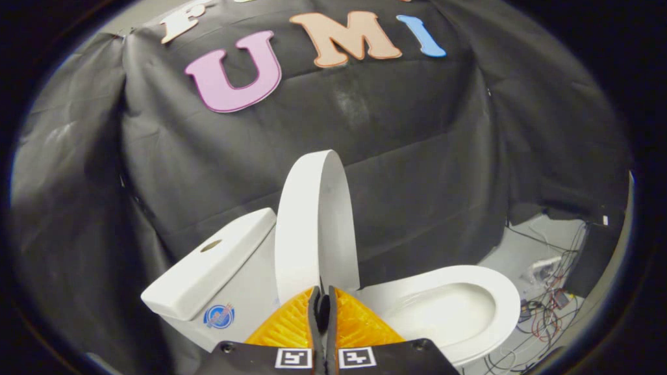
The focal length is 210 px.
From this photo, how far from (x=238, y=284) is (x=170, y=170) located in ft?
1.681

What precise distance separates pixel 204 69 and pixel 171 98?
154 mm

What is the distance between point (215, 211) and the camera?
0.578 m

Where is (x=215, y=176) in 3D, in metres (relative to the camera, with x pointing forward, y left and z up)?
(0.570, 0.351, 0.046)

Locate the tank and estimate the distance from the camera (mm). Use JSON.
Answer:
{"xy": [212, 270], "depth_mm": 226}

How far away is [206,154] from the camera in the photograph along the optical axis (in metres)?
0.553

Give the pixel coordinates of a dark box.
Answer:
(592, 257)

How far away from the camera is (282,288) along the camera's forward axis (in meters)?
0.127

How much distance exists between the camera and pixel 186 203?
54.6 centimetres

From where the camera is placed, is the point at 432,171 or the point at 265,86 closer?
the point at 265,86

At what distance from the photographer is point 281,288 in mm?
127

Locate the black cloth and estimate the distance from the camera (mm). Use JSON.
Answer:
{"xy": [414, 160], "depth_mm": 707}

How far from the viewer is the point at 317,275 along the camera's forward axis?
0.128 metres

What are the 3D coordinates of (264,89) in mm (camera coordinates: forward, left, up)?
(551, 200, 342)

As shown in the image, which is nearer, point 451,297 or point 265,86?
point 451,297

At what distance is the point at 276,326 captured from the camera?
8.0cm

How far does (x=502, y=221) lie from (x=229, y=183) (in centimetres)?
127.7

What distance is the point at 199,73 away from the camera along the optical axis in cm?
48.5

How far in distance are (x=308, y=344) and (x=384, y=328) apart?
0.125 ft

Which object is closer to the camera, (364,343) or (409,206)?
(364,343)
